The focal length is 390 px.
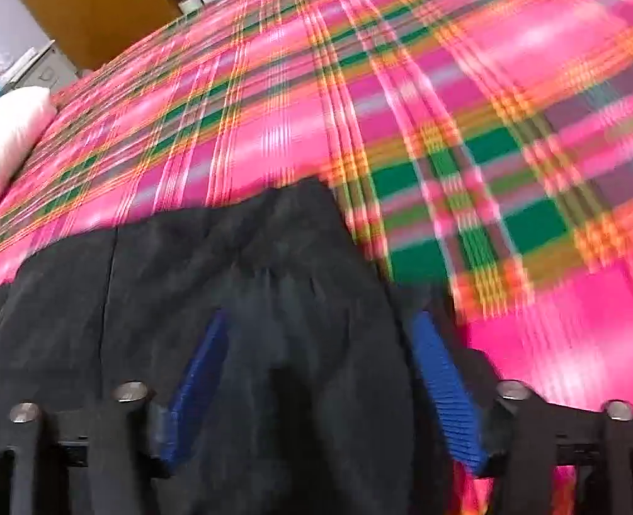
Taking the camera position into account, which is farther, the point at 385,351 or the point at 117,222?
the point at 117,222

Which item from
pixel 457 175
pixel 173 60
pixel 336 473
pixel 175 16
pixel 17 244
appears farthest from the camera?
pixel 175 16

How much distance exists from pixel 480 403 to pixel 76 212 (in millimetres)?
560

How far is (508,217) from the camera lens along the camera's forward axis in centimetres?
21.4

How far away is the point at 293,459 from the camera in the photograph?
15.5 centimetres

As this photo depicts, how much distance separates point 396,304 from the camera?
0.598ft

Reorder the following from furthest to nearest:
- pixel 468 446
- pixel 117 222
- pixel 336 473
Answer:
1. pixel 117 222
2. pixel 336 473
3. pixel 468 446

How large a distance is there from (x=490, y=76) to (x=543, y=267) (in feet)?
0.587

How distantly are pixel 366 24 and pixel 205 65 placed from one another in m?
0.292

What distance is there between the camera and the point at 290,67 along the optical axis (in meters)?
0.434

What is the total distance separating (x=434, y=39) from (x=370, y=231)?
23.4 cm

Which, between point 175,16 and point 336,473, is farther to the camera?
point 175,16

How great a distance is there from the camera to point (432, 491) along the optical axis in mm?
138

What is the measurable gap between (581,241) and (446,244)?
84 millimetres

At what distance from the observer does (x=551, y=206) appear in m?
0.202

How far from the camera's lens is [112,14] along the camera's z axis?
164.5 centimetres

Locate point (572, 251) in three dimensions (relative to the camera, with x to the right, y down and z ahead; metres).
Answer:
(0.145, 0.001, 0.184)

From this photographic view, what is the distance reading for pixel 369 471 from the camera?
0.463 feet

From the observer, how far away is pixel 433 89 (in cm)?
29.9

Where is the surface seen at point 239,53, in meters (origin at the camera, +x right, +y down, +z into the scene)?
(-0.123, -0.314, 0.531)

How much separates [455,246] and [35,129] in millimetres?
1107

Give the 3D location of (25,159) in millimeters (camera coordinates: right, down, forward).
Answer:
(-806, -245, 812)

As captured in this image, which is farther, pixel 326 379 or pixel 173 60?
pixel 173 60
